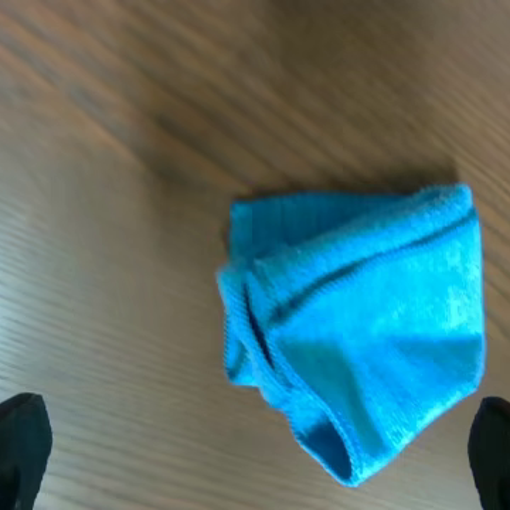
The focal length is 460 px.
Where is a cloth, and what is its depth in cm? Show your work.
Location: (352, 274)
Edges: (345, 195), (361, 481)
Size in the image = sqrt((361 - 345)**2 + (481 - 195)**2) = 286 px
Actual size ~ 14.1 cm
Distance = focal length * actual size / size in the image = 460 * 14.1 / 286 = 22.7 cm
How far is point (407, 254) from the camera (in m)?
0.223
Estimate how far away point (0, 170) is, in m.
0.196
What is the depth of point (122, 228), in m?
0.218
